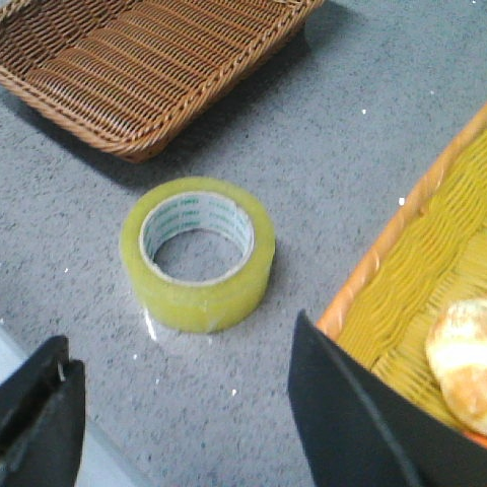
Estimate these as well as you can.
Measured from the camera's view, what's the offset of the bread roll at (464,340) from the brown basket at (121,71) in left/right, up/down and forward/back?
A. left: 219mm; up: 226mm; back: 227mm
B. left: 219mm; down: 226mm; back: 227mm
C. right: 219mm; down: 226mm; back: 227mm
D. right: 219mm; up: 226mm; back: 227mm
C
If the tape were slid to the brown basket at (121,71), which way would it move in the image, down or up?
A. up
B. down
A
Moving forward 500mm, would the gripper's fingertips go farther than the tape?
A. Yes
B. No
A
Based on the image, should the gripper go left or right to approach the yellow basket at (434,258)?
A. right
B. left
A
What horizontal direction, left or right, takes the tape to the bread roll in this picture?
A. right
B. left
A
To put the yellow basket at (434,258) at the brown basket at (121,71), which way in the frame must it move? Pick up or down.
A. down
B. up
B
